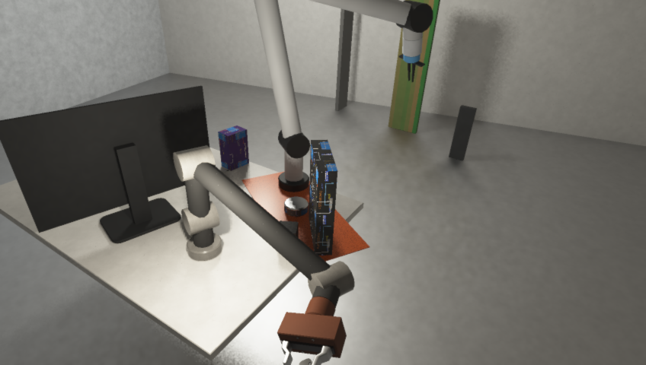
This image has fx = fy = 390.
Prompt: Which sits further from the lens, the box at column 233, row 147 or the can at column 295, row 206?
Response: the box

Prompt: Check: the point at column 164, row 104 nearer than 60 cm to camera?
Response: nope

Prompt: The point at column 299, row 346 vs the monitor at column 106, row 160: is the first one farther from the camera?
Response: nope

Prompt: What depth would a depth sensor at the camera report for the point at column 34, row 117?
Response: 98.0 cm

